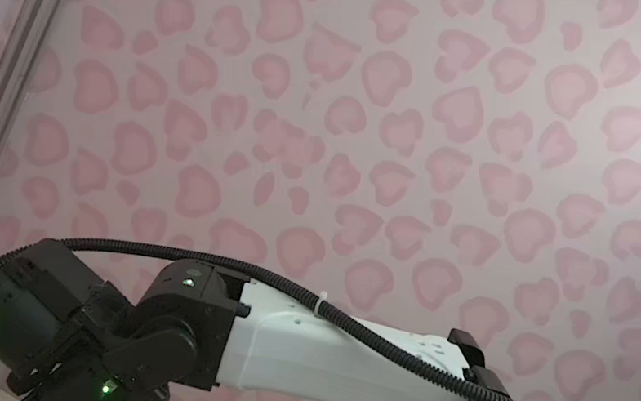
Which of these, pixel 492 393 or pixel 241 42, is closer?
pixel 492 393

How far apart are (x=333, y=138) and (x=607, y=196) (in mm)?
392

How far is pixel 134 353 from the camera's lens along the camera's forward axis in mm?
362

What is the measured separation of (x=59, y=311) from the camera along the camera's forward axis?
38.3 centimetres

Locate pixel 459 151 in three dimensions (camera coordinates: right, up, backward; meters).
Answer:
(0.199, 0.065, -0.755)

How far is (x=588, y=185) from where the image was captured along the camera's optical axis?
72.5cm

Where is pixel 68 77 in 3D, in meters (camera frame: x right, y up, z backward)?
(-0.353, 0.166, -0.831)

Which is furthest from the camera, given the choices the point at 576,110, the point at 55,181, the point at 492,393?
the point at 55,181

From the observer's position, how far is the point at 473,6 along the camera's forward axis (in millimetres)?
730

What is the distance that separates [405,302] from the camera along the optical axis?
31.13 inches

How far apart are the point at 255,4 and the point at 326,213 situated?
0.292 m

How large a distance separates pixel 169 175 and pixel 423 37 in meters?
0.408

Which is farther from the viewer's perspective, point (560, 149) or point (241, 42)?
point (241, 42)

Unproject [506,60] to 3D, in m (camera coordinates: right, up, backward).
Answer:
(0.260, 0.182, -0.730)

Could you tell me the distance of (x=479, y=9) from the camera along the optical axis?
72.9cm

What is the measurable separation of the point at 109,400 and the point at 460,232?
1.687ft

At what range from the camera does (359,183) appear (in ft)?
2.573

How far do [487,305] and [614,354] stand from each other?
190mm

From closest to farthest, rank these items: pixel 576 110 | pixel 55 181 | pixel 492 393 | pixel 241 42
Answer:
pixel 492 393
pixel 576 110
pixel 241 42
pixel 55 181

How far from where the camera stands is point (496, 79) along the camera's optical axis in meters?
0.735

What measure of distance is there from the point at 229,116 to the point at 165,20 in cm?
15.3

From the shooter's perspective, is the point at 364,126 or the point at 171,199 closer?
the point at 364,126

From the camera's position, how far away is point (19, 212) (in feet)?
2.853
